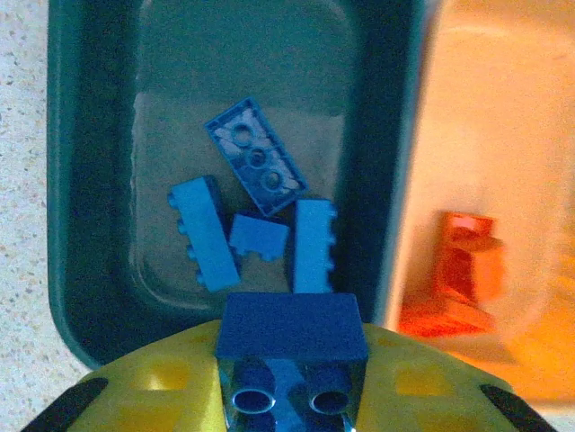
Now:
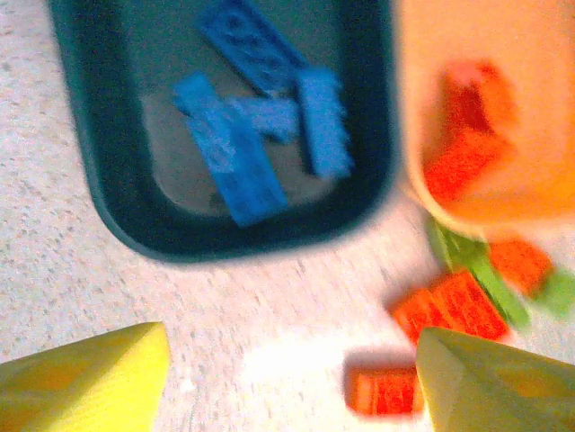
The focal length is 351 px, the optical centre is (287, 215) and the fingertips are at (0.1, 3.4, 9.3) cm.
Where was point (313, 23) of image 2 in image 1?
[321, 144]
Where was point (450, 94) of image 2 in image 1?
[443, 243]
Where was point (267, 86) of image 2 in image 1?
[263, 204]
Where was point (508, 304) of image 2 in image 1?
out of view
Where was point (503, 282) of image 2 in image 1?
out of view
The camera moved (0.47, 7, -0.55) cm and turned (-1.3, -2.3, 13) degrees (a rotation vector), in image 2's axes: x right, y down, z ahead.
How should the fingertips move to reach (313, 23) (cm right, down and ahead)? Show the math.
Match in image 1: (321, 144)
Lens distortion: small
Without the rotation = (321, 144) rotated by (1.3, 2.3, -13) degrees = (317, 128)
Disparity in y = 128 - 23 = 105 px
Pixels from centre = 128 - 215 = -87 px
Depth = (focal length * move down - pixels from centre * move ahead) / disparity = (351 * 7 - (-87) * (-0.55)) / 105 = (2457 - 47.85) / 105 = 2409.15 / 105 = 22.9 cm
Right of the camera = (x - centre x) * depth / focal length = (313 - 287) * 22.9 / 351 = 1.7 cm
Down from the camera = (y - centre y) * depth / focal length = (23 - 215) * 22.9 / 351 = -12.5 cm
From the fingertips = (right, down, depth) - fingertips = (1.7, -12.5, 22.9) - (0.1, 3.4, 9.3) = (1.6, -15.9, 13.6) cm
Between the fingers? no
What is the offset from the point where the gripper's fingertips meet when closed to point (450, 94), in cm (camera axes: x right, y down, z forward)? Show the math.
Match in image 1: (443, 243)
Lens distortion: small
Without the rotation = (443, 243) rotated by (1.3, 2.3, -13) degrees = (461, 197)
Disparity in y = 197 - 94 = 103 px
Pixels from centre = 197 - 215 = -18 px
Depth = (focal length * move down - pixels from centre * move ahead) / disparity = (351 * 7 - (-18) * (-0.55)) / 103 = (2457 - 9.9) / 103 = 2447.1 / 103 = 23.8 cm
Right of the camera = (x - centre x) * depth / focal length = (450 - 287) * 23.8 / 351 = 11.1 cm
Down from the camera = (y - centre y) * depth / focal length = (94 - 215) * 23.8 / 351 = -8.2 cm
From the fingertips = (right, down, depth) - fingertips = (11.1, -8.2, 23.8) - (0.1, 3.4, 9.3) = (11.0, -11.6, 14.5) cm
Between the fingers? no
